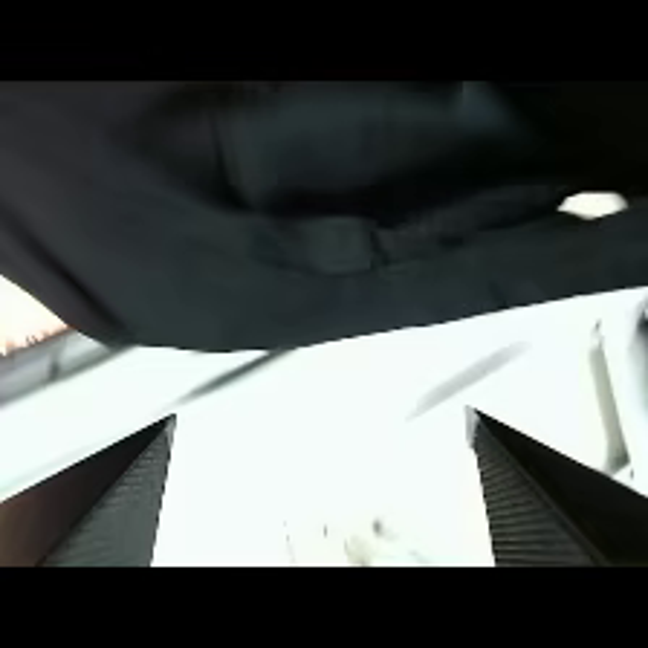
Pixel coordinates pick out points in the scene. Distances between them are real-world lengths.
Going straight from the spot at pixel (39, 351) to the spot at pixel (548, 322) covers 0.35 m.
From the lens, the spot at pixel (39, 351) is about 0.37 m away.
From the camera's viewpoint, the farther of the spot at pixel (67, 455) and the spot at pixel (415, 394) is the spot at pixel (415, 394).
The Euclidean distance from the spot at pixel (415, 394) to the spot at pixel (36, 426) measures 0.24 m.
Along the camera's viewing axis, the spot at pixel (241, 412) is 0.42 m out.
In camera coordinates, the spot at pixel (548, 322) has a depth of 0.50 m.
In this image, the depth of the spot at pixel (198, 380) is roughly 0.41 m.
